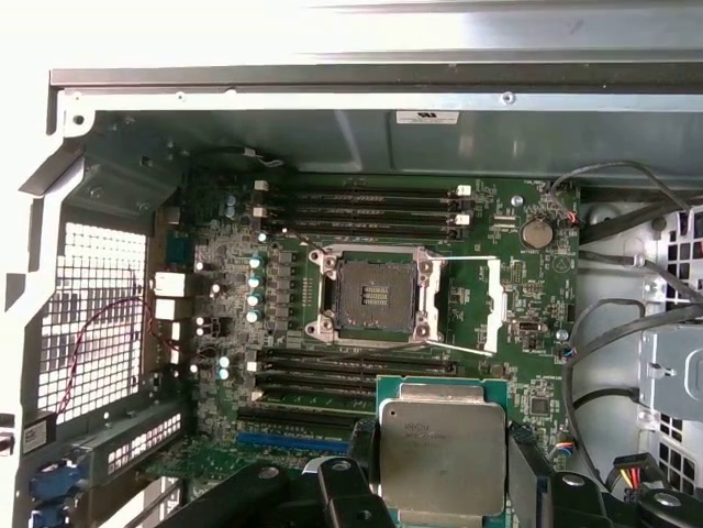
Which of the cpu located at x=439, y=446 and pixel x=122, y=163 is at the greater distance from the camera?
In this photo, of the cpu located at x=439, y=446 and pixel x=122, y=163, the more distant one is pixel x=122, y=163.
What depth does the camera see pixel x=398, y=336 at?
The estimated depth of pixel x=398, y=336 from the camera is 316 millimeters.
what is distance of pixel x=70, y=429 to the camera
The range from the camera to pixel x=70, y=429 is 240 millimeters.
